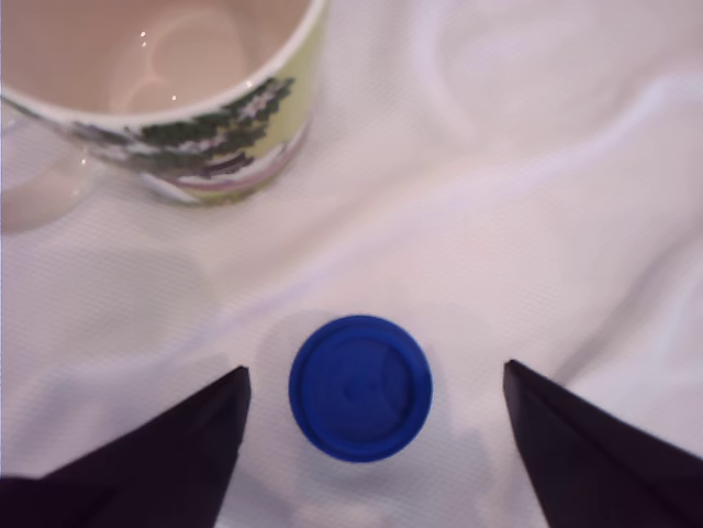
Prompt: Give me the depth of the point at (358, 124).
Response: 0.195 m

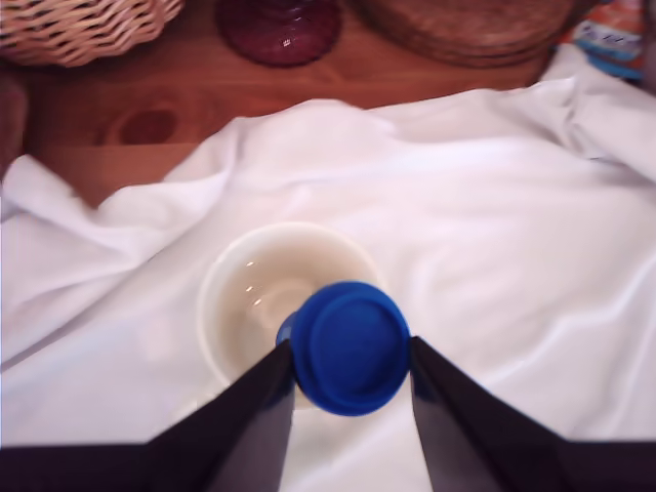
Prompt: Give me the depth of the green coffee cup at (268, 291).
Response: 0.267 m

